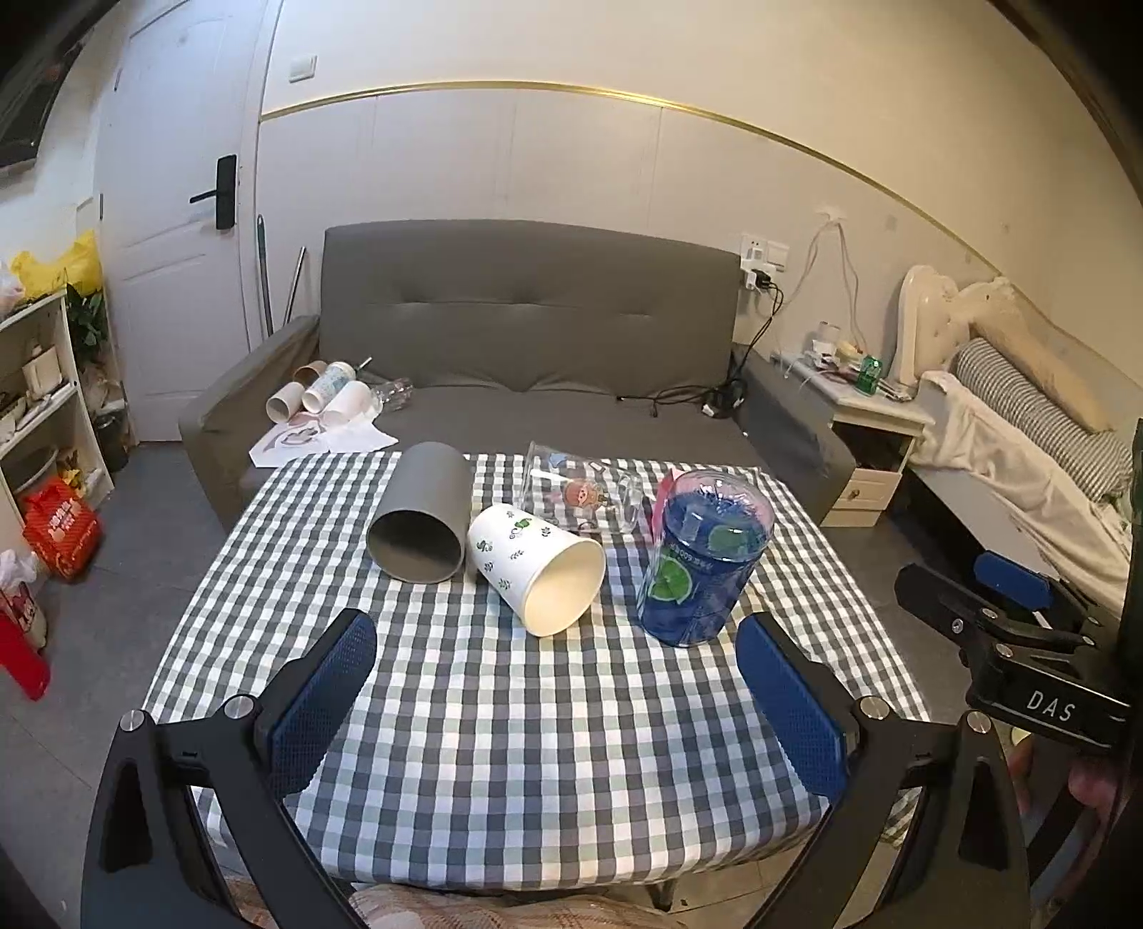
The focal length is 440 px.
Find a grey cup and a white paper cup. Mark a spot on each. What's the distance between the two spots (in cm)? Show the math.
Grey cup: at (418, 527), depth: about 35.4 cm
White paper cup: at (541, 562), depth: about 25.7 cm
Gap in the image plane: about 10.6 cm
Depth gap = 35.4 - 25.7 = 9.7 cm
Total distance = sqrt(gap in the image plane^2 + depth gap^2) = sqrt(10.6^2 + 9.7^2) = 14.4 cm
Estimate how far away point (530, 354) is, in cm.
111.4
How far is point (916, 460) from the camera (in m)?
1.13
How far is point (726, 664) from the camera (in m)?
0.28
